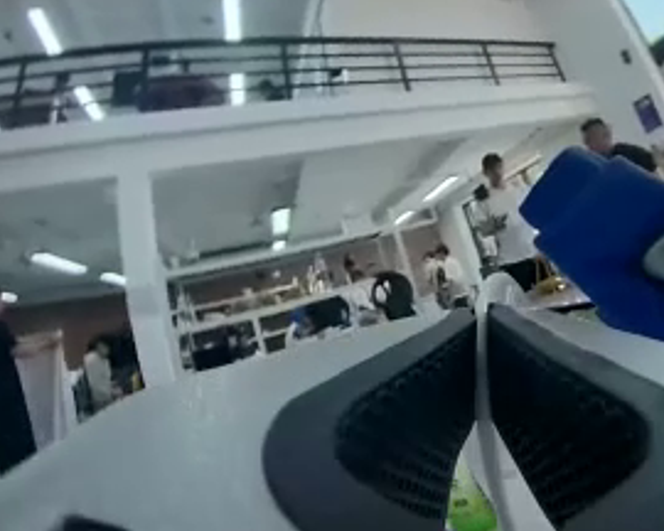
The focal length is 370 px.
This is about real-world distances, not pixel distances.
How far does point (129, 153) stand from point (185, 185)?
2.767 ft

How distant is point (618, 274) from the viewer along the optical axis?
17.5 centimetres

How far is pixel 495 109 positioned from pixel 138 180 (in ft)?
11.69

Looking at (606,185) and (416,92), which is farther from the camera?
(416,92)

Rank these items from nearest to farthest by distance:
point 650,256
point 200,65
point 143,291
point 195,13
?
point 650,256
point 143,291
point 200,65
point 195,13

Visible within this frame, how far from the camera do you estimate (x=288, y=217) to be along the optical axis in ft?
17.67

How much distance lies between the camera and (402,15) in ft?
12.98

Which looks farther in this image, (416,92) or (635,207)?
(416,92)

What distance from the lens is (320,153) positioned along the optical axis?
11.048 feet

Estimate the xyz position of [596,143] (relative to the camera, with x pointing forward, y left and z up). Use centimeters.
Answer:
(185.1, -163.0, 67.7)

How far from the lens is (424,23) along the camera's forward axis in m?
4.00

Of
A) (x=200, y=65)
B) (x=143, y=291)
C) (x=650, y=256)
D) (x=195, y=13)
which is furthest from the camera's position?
(x=195, y=13)

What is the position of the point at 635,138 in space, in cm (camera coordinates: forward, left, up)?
(336.2, -365.5, 132.7)

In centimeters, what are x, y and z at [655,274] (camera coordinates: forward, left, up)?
(15.7, -16.7, -1.9)

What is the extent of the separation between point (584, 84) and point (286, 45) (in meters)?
3.96

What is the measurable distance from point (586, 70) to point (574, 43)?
469 mm

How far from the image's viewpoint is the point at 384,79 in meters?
3.70

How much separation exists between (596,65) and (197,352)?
5.44 m

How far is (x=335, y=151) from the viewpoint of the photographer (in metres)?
3.41

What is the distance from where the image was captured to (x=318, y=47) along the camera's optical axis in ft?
13.43

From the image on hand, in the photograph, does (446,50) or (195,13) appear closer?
(446,50)

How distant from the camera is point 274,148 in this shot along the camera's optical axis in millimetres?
3197

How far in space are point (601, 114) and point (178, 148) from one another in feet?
16.13
